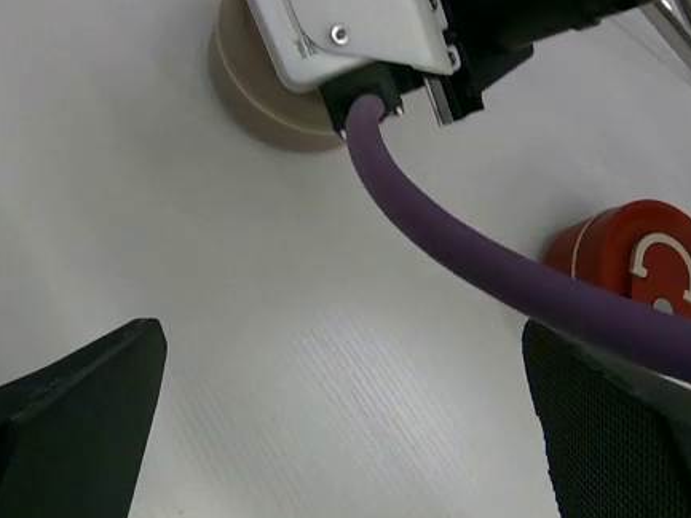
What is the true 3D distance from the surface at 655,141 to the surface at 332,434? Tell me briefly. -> Estimated: 37.7 cm.
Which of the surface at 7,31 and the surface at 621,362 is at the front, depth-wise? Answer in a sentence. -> The surface at 621,362 is closer to the camera.
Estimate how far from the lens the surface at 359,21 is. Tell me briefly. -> Looks like 17.6 cm.
